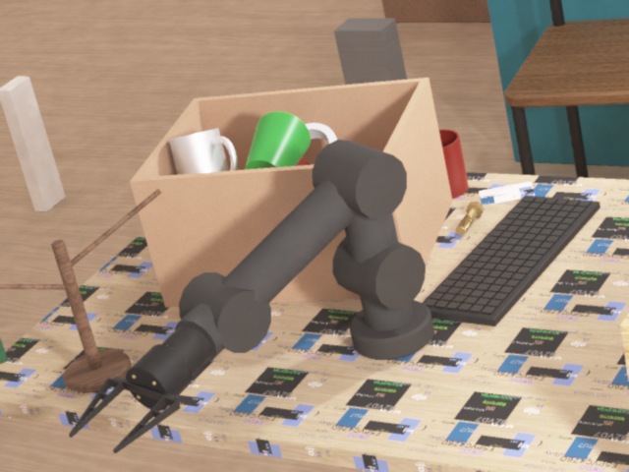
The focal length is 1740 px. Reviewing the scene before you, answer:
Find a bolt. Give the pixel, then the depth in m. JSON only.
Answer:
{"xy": [470, 216], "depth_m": 2.721}

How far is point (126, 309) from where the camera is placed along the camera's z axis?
2725 millimetres

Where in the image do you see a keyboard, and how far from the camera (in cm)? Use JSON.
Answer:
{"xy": [509, 260], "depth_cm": 257.1}

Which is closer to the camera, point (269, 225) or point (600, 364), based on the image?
point (600, 364)

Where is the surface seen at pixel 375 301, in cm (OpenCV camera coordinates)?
(8.4, 9.0, 239.0)

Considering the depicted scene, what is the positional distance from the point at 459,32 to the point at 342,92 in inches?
107.71

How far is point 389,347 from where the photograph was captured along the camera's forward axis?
2409 millimetres

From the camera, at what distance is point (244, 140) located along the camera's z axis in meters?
2.857

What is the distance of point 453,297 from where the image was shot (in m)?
2.508

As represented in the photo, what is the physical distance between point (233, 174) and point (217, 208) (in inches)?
2.63

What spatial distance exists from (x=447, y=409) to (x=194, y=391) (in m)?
0.387

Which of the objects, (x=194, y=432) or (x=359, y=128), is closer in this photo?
(x=194, y=432)

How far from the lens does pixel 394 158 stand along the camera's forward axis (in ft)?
7.621

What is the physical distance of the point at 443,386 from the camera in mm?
2332

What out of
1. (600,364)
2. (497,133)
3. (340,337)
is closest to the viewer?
(600,364)

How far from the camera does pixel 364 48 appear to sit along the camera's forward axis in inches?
183.98

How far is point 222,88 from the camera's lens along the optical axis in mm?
5445

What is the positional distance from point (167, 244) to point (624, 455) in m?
0.843

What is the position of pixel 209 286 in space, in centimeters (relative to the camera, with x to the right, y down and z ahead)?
(-14.3, 6.9, 237.3)
